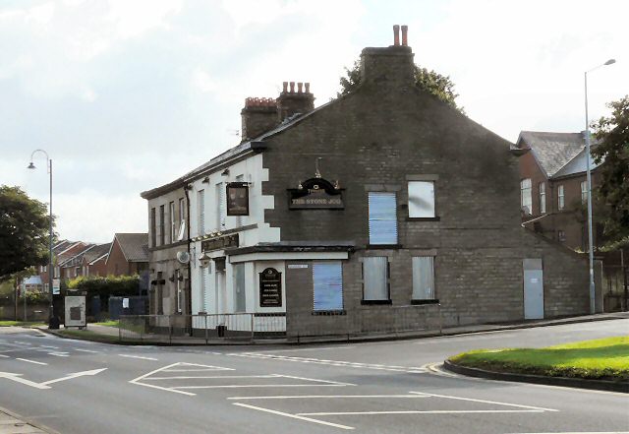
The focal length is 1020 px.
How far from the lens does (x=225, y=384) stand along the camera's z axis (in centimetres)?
1911

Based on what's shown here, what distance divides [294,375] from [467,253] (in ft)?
72.1

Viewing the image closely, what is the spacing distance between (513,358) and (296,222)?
62.3 ft

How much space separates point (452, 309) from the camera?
41.5 meters

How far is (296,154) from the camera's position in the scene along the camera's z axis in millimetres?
40188

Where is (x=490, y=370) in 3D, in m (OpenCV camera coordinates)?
(3.63, 3.16, 20.97)

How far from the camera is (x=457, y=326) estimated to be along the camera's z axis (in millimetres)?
40875

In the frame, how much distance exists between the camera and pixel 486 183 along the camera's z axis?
42.8 metres

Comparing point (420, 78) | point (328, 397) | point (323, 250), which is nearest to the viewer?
point (328, 397)

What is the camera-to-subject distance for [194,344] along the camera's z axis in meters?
37.7

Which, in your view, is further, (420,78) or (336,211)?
(420,78)

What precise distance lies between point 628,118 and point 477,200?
1663cm

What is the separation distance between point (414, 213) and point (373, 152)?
9.91 ft

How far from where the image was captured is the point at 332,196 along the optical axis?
4044 centimetres

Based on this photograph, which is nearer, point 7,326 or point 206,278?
point 206,278

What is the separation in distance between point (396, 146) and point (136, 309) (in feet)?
125

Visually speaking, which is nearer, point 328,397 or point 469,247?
point 328,397

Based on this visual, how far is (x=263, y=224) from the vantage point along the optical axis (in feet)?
130

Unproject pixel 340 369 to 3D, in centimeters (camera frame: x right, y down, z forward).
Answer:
(59, 347, 2317)

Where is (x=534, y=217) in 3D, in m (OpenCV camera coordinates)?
(17.12, 0.08, 79.38)

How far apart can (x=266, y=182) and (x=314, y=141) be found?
8.62 ft

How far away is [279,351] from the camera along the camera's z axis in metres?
31.6

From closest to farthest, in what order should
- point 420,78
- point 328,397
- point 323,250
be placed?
point 328,397 → point 323,250 → point 420,78
